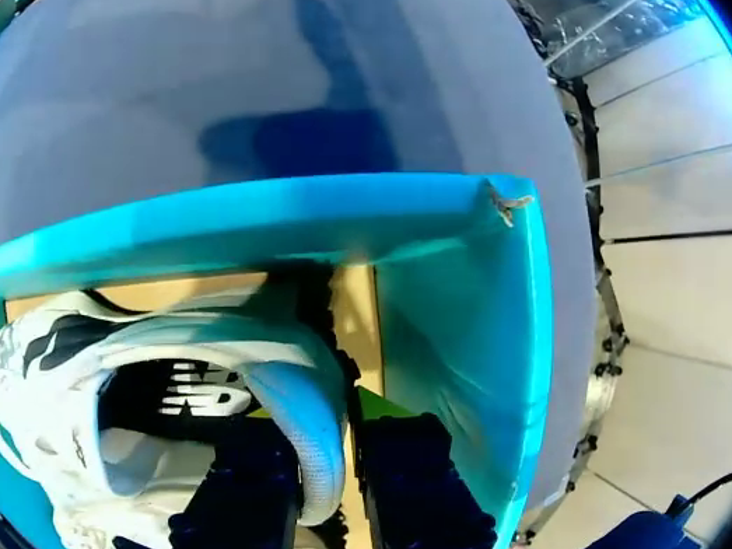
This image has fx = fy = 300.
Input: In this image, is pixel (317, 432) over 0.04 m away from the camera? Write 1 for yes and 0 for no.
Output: 1
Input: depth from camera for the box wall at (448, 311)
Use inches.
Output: 4 in
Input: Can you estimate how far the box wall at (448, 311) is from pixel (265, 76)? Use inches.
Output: 8 in
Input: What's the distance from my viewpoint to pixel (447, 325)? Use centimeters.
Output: 9 cm
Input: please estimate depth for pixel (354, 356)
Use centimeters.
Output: 18 cm
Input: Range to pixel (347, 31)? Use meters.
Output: 0.19 m
